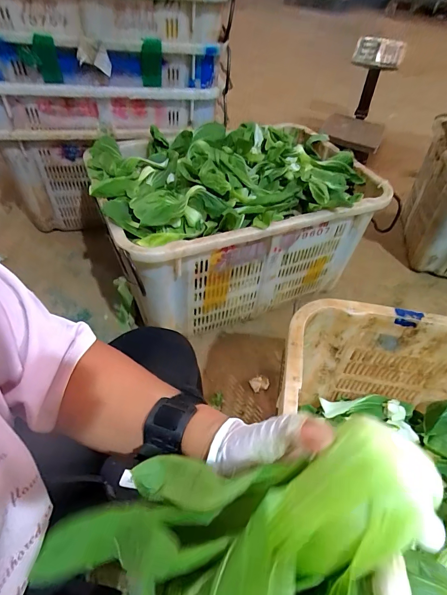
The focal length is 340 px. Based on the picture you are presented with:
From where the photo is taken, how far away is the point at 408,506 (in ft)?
0.521

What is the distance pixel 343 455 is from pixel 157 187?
2.292 feet

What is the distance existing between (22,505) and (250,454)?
181 mm

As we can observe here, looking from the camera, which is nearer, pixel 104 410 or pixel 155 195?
pixel 104 410

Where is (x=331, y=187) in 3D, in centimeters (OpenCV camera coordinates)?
(25.3, -25.7, 80.6)

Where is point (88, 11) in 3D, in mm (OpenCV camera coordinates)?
(-296, -627, 768)

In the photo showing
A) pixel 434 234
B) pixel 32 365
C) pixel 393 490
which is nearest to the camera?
pixel 393 490

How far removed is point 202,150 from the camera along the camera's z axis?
0.871 metres

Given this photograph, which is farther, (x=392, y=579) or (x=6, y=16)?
(x=6, y=16)

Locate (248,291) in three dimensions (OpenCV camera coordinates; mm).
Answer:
(63, -14, 857)

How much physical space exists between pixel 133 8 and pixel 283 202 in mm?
557

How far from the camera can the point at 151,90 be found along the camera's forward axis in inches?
35.94

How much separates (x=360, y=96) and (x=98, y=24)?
165.1 cm

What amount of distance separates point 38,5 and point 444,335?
1.048 metres

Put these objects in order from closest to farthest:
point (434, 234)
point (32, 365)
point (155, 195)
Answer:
point (32, 365) → point (155, 195) → point (434, 234)

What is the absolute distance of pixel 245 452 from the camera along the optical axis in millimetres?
228

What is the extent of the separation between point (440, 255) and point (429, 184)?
0.237 metres

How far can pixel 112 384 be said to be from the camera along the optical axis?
1.018ft

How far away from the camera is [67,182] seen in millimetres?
1045

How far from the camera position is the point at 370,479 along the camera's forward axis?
164mm

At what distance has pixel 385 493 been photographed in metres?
0.161

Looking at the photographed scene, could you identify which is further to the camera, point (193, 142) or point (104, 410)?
point (193, 142)

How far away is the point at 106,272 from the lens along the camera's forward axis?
1.129 m
